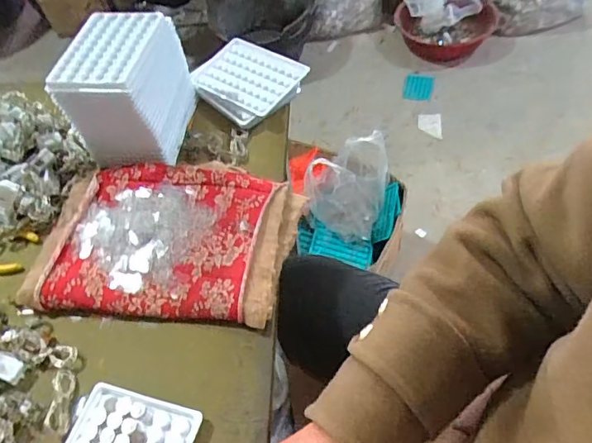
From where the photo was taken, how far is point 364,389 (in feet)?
0.910

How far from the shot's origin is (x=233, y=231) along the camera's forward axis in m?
0.458

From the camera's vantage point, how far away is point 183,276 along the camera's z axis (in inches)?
17.17

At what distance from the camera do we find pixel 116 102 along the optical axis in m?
0.458

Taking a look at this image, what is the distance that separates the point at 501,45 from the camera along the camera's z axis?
1699 millimetres

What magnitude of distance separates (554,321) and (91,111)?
0.443 meters

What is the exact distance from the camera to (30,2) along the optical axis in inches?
75.18

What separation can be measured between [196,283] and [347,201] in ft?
1.779

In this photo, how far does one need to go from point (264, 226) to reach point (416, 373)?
222 millimetres

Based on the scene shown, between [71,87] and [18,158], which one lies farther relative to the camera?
[18,158]

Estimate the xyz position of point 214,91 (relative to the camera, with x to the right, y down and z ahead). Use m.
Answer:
(-0.100, -0.160, 0.583)

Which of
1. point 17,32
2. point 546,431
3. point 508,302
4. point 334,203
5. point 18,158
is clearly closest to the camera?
point 546,431

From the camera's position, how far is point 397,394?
0.273 meters

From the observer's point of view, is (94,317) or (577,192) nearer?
(577,192)

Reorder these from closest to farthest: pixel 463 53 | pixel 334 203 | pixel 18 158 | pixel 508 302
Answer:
1. pixel 508 302
2. pixel 18 158
3. pixel 334 203
4. pixel 463 53

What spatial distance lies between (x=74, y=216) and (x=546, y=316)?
42.8cm

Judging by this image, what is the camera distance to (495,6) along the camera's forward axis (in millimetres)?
1710

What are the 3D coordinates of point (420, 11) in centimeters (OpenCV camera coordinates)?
(45.7, -77.2, 174.0)

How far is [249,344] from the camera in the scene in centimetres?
40.8

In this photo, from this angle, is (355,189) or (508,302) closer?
(508,302)

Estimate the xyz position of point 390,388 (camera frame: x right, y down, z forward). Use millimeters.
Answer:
(55, 96, 274)

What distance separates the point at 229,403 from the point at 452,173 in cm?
113.5

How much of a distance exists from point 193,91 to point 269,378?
1.190 feet
